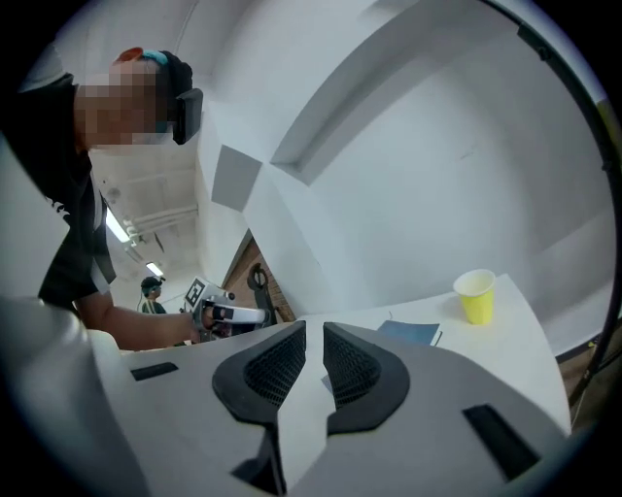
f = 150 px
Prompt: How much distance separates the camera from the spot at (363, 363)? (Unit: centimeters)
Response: 6.1

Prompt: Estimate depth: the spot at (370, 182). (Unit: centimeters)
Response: 49.7

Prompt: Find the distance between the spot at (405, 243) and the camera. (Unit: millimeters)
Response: 483

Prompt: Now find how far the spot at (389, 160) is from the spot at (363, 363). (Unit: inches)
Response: 22.4

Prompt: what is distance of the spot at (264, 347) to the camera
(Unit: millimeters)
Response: 68

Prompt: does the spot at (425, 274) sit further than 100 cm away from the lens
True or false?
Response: False.

